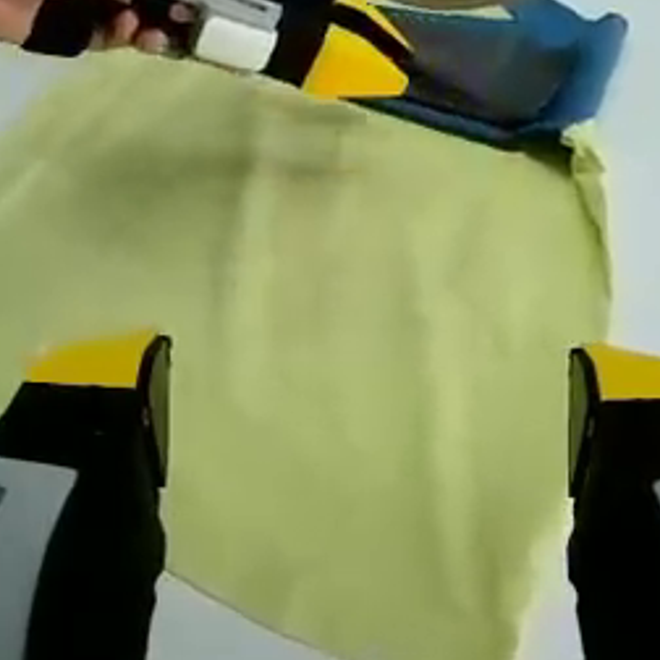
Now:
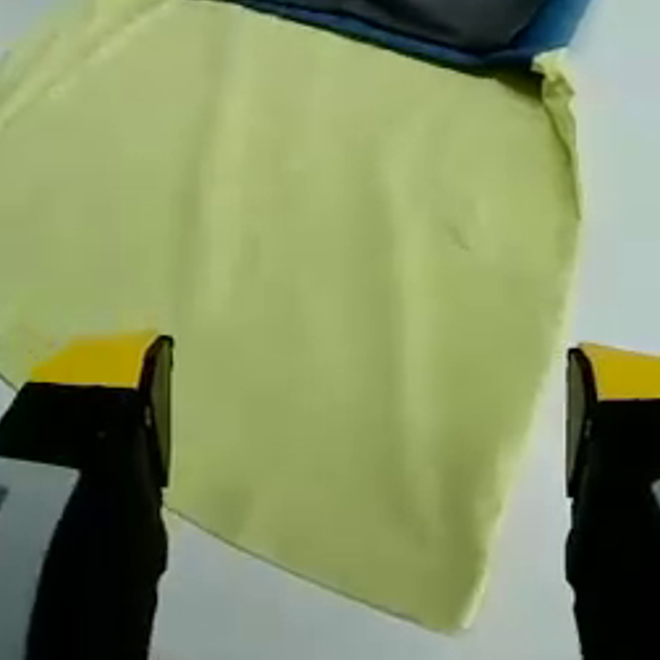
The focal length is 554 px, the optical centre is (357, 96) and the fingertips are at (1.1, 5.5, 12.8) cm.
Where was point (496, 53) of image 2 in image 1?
[524, 126]
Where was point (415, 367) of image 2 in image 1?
[449, 453]
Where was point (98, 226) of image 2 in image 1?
[124, 305]
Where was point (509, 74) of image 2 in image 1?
[538, 149]
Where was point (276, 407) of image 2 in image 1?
[313, 494]
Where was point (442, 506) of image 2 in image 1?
[477, 587]
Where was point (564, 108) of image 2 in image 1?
[594, 184]
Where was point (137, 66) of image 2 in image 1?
[160, 136]
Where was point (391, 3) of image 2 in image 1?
[416, 73]
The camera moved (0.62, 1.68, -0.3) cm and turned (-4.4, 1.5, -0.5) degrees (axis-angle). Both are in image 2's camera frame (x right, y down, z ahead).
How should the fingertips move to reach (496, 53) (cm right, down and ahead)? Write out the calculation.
In image 1: (524, 126)
Lens distortion: small
With the camera's turn undone = (524, 126) rotated by (4.4, -1.5, 0.5) degrees = (508, 85)
Shift in y = 85 - 53 = 32 px
Pixels from centre = 85 - 96 = -11 px
Depth = (focal length * move down - pixels from centre * move ahead) / shift = (554 * 1.68 - (-11) * (-0.3)) / 32 = (930.72 - 3.3) / 32 = 927.42 / 32 = 29.0 cm
Right of the camera ~ 7.5 cm
Down from the camera ~ -2.3 cm
From the fingertips = (right, down, depth) - fingertips = (7.5, -2.3, 29.0) - (1.1, 5.5, 12.8) = (6.4, -7.8, 16.2) cm
Between the fingers? no
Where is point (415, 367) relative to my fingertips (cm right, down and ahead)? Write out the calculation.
In image 1: (449, 453)
Lens distortion: too large to triangulate
Depth by eye ~ 16.5 cm
Right of the camera ~ 1.9 cm
Down from the camera ~ 8.9 cm
From the fingertips = (right, down, depth) - fingertips = (1.9, 8.9, 16.5) - (1.1, 5.5, 12.8) = (0.8, 3.4, 3.7) cm
Between the fingers? no
